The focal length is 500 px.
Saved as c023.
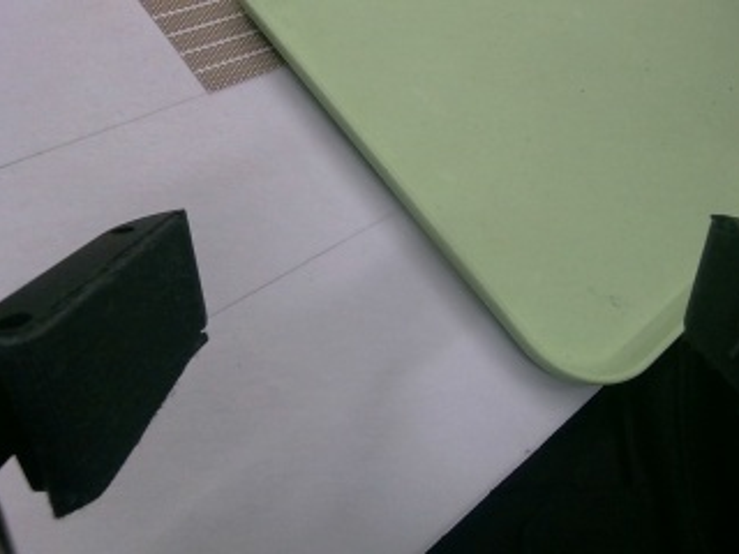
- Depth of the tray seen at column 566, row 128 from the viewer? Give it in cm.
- 24.1cm.
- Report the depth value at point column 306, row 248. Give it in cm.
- 19.8cm.
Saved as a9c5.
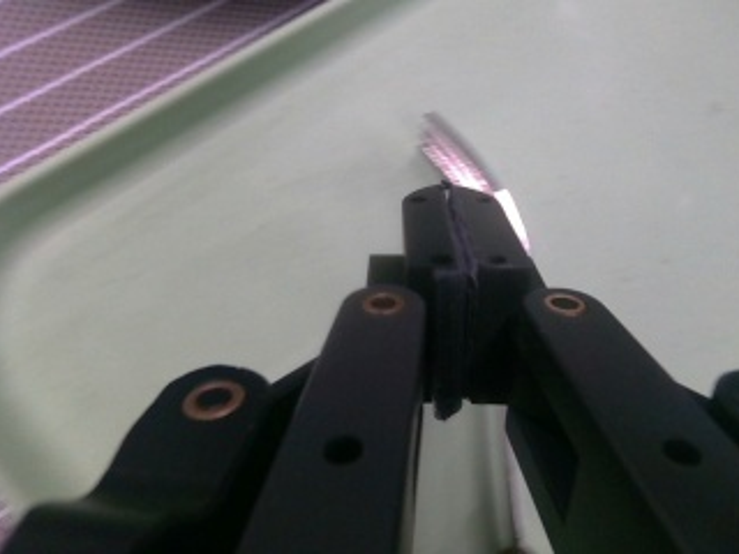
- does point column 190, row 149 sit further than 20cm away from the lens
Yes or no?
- No.
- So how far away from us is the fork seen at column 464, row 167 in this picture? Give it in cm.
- 13.4cm.
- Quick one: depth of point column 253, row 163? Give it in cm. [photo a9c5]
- 12.5cm.
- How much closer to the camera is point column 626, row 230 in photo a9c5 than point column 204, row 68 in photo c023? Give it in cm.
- 8.9cm.
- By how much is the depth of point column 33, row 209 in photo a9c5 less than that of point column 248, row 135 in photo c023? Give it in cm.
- 10.6cm.
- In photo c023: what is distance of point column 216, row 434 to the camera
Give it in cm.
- 16.4cm.
